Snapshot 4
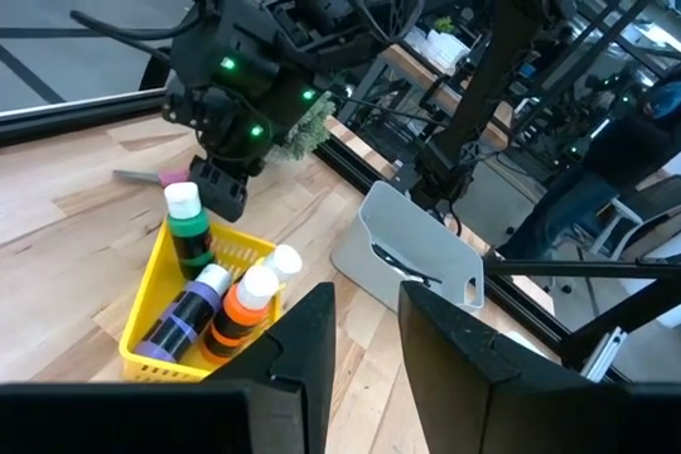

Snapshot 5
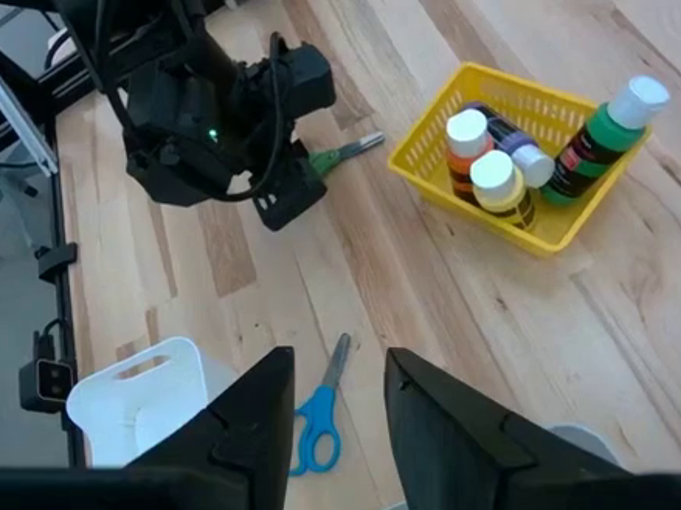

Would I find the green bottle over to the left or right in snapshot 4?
left

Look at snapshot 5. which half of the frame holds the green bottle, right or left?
right

